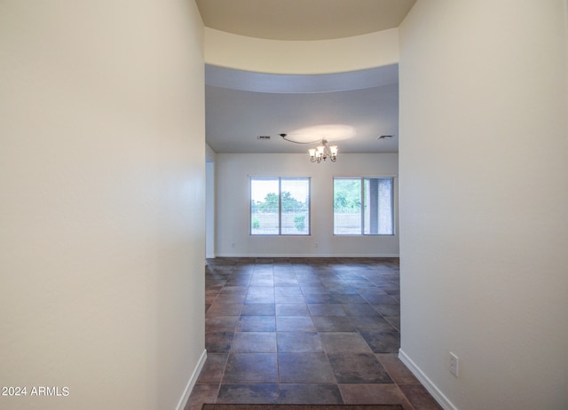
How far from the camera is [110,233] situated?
85cm

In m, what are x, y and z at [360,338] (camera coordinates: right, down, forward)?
(0.79, 1.37, 2.50)

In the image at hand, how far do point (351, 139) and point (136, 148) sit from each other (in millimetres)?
5012

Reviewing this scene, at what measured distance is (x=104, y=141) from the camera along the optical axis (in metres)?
0.82

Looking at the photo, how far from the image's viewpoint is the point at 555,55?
0.96 m

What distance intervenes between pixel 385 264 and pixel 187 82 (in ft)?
18.8

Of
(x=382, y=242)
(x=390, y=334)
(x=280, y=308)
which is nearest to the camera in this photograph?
(x=390, y=334)

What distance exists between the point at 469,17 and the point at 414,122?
69cm

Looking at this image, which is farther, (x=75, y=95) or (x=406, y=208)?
(x=406, y=208)

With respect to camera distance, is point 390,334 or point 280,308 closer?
point 390,334

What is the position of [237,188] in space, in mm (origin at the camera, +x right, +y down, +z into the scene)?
(-1263, -445, 6617)

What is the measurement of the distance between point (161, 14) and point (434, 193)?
1.94 metres

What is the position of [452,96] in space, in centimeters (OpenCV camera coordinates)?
(103, -67, 150)

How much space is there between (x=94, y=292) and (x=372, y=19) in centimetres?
254

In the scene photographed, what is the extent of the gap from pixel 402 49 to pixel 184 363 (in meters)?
2.91

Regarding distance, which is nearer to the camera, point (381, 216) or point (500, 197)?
point (500, 197)

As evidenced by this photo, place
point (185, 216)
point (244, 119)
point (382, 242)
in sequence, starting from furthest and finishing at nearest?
point (382, 242) → point (244, 119) → point (185, 216)

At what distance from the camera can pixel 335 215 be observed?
6.71 m

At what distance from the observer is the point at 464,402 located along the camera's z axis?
4.60 ft

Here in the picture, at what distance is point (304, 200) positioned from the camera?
22.0 ft

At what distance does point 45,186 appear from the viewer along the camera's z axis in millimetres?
615

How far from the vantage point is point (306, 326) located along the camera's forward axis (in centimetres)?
275

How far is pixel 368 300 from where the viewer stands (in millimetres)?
3617
